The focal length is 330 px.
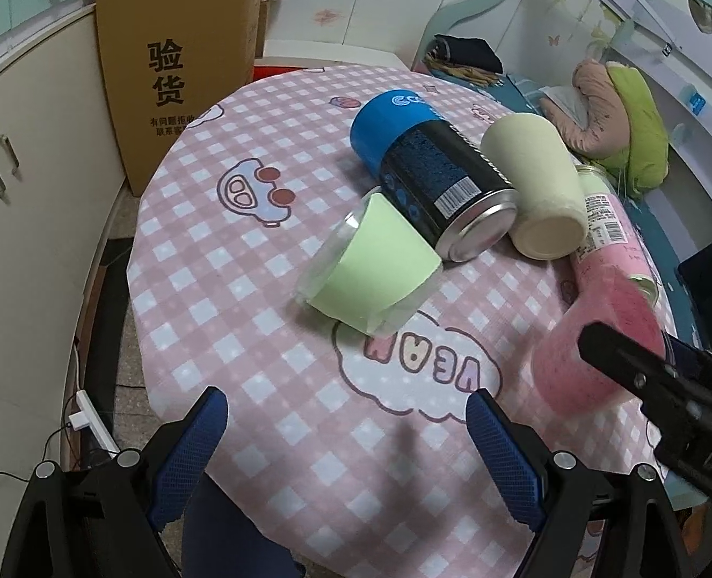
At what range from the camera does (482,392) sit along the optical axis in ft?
0.345

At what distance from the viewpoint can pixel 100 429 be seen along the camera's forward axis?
0.590 m

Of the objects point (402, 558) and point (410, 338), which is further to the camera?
point (410, 338)

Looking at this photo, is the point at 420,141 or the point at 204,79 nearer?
the point at 420,141

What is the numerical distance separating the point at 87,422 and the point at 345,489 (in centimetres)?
86.3

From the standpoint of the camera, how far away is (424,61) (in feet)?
4.235

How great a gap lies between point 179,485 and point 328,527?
0.247 ft

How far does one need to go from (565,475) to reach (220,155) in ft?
0.858

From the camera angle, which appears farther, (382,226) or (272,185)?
(272,185)

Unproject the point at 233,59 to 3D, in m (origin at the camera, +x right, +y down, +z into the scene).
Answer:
(-0.330, -0.636, 0.700)

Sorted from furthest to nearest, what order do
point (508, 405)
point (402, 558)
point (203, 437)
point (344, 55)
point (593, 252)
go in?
point (344, 55) > point (593, 252) > point (508, 405) > point (402, 558) > point (203, 437)

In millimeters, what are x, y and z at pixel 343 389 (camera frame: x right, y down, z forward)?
(-6, 47, 149)

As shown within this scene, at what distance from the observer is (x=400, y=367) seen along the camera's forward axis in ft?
0.530

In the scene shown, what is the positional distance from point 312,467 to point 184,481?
0.066 meters

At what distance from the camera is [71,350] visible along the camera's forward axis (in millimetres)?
662

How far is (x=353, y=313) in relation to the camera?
0.449ft

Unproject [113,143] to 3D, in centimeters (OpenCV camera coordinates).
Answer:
(-79.9, -49.6, 79.7)

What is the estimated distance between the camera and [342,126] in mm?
267

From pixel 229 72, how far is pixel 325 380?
3.081 ft

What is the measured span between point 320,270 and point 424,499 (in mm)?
116

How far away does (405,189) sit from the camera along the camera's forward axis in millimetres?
183

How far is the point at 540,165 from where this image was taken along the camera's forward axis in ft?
0.636

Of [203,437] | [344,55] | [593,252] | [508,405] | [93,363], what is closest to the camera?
[203,437]
